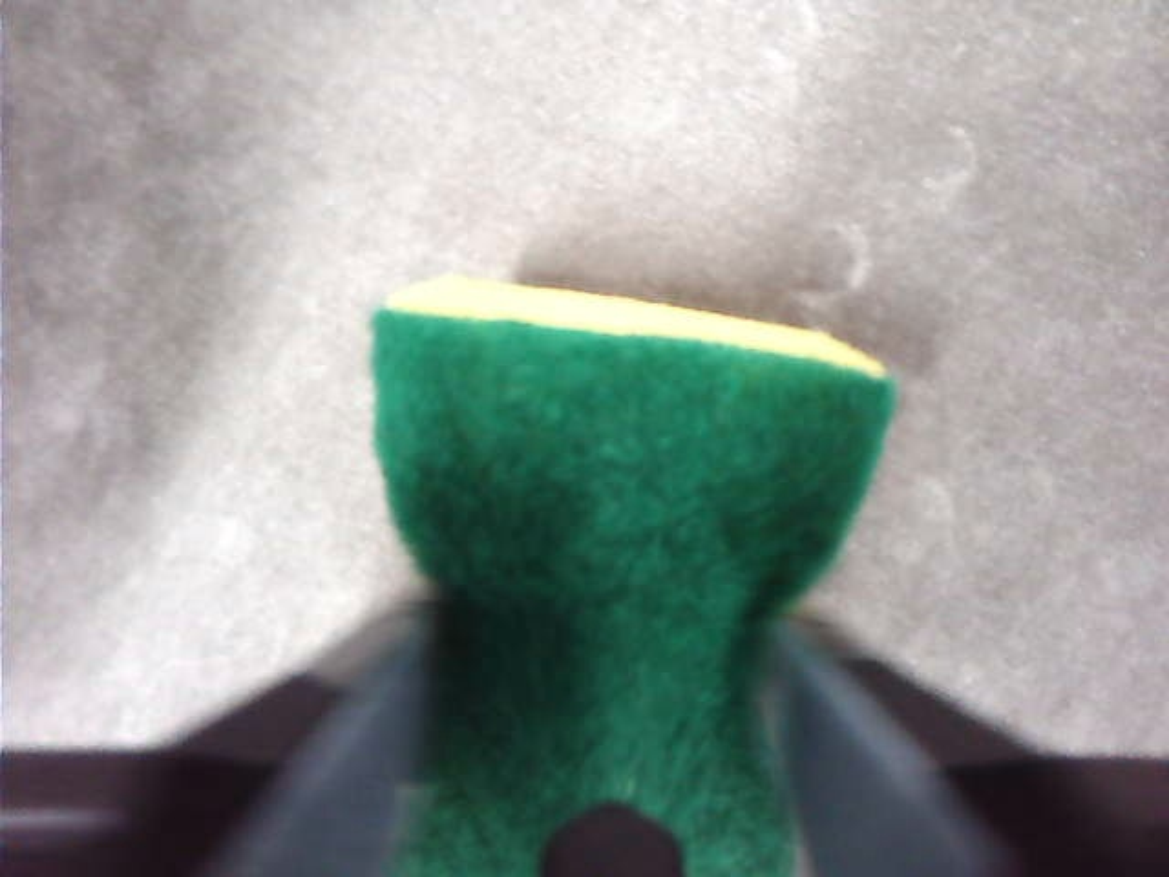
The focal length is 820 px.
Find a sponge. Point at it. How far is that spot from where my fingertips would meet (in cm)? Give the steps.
Where the fingertips would meet: pixel (598, 594), depth ≈ 13.4 cm
Sponge: pixel (623, 475), depth ≈ 12.1 cm
Ahead = object depth − fingertip depth = 12.1 − 13.4 = -1.3 cm
Right of the fingertips ≈ 0.4 cm
Down from the fingertips ≈ -2.0 cm
Total distance = √(ahead² + right² + down²) = √((-1.3)² + 0.4² + (-2.0)²) = 2.4 cm
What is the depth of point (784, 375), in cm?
12.4
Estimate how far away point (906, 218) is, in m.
0.138
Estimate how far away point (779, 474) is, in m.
0.124
